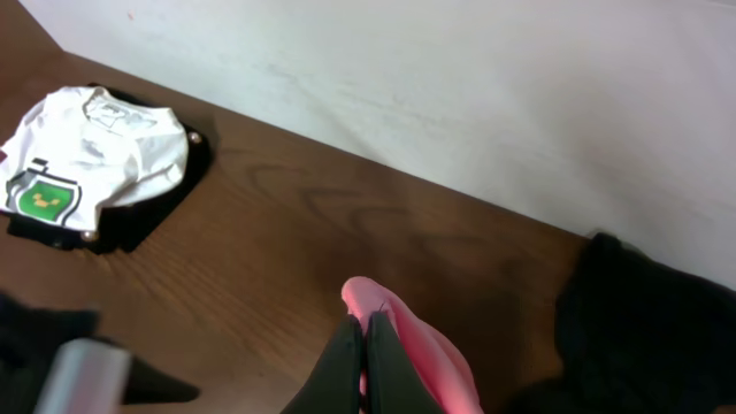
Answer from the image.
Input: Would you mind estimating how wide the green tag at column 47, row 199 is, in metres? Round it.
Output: 0.07 metres
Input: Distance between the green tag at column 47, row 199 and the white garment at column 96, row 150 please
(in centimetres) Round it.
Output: 10 centimetres
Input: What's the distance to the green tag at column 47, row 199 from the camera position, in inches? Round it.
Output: 22 inches
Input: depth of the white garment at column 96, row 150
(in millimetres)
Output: 581 millimetres
